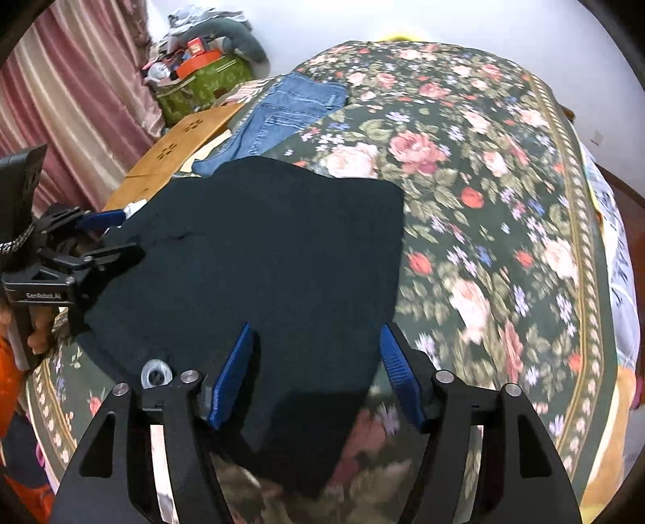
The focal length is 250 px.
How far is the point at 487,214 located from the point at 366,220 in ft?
0.531

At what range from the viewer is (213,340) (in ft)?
0.390

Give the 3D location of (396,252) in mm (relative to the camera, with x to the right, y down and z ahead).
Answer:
(50, -9, 149)

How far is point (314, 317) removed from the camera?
0.408 ft

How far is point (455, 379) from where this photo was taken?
0.068 metres

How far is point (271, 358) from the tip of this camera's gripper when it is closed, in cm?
2.9

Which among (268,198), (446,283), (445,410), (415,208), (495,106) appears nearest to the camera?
(445,410)

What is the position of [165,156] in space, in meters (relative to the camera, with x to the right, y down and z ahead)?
(-0.441, -0.324, 0.584)

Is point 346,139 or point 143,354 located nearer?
point 143,354

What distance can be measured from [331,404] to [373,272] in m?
0.076

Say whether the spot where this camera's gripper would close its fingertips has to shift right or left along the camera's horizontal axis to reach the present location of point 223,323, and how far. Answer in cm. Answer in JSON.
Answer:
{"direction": "left", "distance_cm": 5.0}

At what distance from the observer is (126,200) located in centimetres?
53.1

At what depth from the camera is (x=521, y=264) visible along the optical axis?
0.626 feet

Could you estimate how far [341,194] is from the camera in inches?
6.99

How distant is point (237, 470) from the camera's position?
79 millimetres

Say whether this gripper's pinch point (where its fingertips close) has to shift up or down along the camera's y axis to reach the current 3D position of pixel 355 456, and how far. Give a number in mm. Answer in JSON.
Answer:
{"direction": "down", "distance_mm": 48}

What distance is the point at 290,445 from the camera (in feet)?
0.287

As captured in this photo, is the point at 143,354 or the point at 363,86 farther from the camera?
the point at 363,86

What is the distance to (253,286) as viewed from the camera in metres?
0.136

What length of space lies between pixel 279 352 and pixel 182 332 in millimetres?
57

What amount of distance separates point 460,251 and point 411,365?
0.140 m

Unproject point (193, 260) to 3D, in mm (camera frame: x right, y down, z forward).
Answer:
(-80, -5, 151)

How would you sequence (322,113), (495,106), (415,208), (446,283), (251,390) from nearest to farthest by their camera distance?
(251,390), (446,283), (415,208), (495,106), (322,113)

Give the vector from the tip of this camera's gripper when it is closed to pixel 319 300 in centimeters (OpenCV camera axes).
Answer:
(0.1, -1.9, 0.0)

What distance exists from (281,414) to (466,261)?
0.170 m

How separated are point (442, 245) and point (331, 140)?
158mm

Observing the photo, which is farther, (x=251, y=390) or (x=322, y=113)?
(x=322, y=113)
